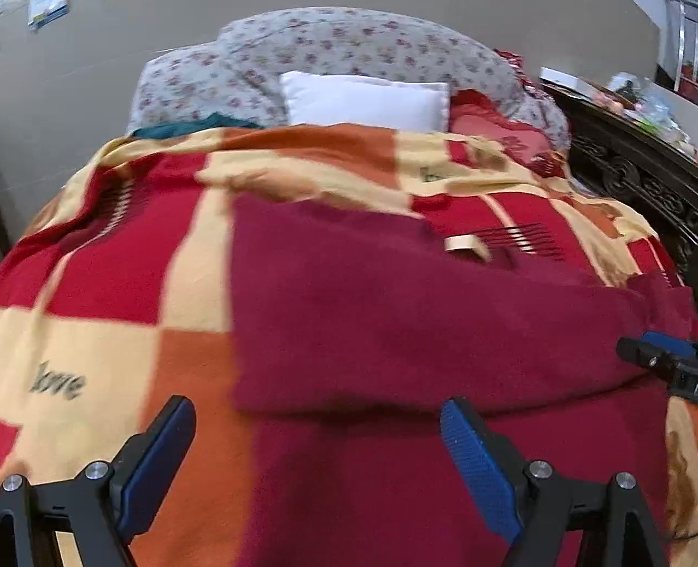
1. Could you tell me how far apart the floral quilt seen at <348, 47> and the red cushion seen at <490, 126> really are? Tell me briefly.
Close to 42.3 centimetres.
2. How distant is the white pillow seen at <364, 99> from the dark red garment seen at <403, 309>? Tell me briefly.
Somewhere around 63.4 centimetres.
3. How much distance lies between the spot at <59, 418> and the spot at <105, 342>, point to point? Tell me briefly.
Somewhere around 6.6 centimetres.
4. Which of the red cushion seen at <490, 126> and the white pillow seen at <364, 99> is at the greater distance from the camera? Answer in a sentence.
That would be the red cushion.
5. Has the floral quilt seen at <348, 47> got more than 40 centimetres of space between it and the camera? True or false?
True.
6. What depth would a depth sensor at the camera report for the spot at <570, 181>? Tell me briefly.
77.8 centimetres from the camera.
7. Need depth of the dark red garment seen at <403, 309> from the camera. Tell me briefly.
About 21.9 centimetres.
